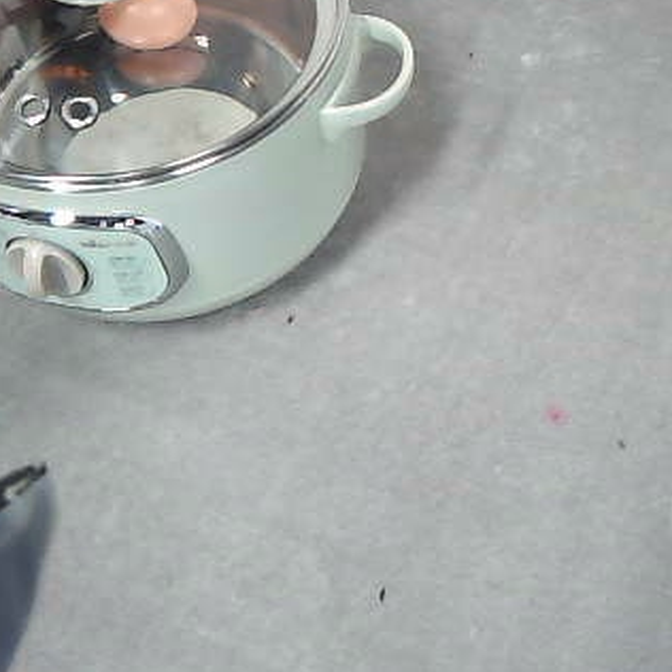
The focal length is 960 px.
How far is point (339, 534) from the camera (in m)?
0.482
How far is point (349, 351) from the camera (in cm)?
53.6
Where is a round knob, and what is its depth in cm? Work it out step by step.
Position in the image: (54, 275)
Endpoints: (11, 267), (84, 267)
Span in the image = 84 − 11 = 73 px
True span ≈ 3.6 cm
Distance = focal length × true span / span in the image = 960 × 3.6 / 73 = 47.3 cm
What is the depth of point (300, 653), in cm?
45.3
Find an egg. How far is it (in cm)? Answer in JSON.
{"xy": [152, 20], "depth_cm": 54.8}
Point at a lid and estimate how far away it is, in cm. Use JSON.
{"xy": [1, 75], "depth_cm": 54.7}
